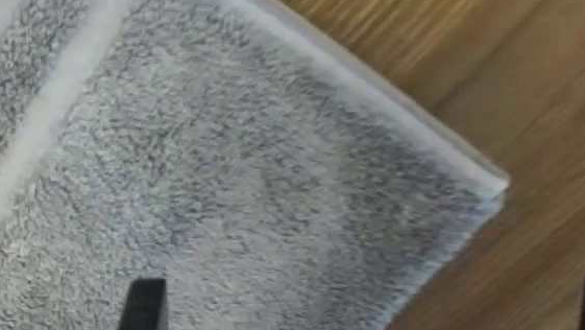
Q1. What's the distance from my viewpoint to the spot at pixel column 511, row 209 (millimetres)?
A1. 267

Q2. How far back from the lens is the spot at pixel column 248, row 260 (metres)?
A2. 0.252

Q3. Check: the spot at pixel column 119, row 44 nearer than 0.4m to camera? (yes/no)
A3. yes

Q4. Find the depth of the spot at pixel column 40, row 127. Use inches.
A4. 9.1

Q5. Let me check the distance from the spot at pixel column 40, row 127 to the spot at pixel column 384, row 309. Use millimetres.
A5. 129

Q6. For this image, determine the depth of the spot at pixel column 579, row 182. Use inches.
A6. 10.5

